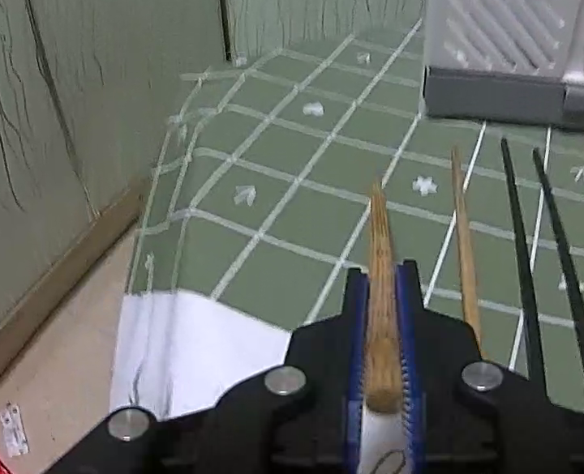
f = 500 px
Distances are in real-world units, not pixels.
point-to-point distance the spot at (x=422, y=425)–the spot at (x=173, y=399) - 0.175 m
the spot at (x=448, y=441) camera depth - 0.067 m
greater camera distance (the spot at (x=100, y=150), the spot at (x=422, y=425)) - the spot at (x=100, y=150)
the spot at (x=276, y=114) observed depth - 0.358 m
sensor-to-spot at (x=333, y=66) distance - 0.408 m
estimated depth of the spot at (x=173, y=399) - 0.221 m
lens-to-spot at (x=45, y=335) distance - 0.777 m
